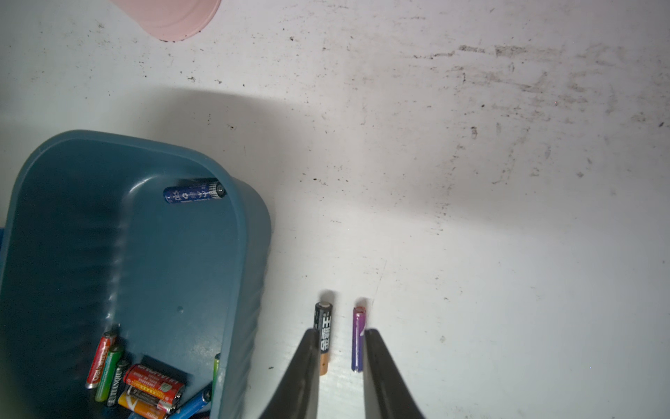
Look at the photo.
I'd like the distance from the camera to the teal storage box seen at (163, 261). Answer in millimeters. Number only.
Answer: 207
For this image, is the point at (80, 63) less than 92 mm away from the camera?
Answer: No.
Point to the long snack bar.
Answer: Not in the image.
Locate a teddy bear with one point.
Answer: Not in frame.
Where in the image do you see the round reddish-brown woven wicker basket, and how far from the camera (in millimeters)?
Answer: Not in the image.
Depth to the point at (384, 252), please. Answer in millimeters. Number only.
Answer: 187
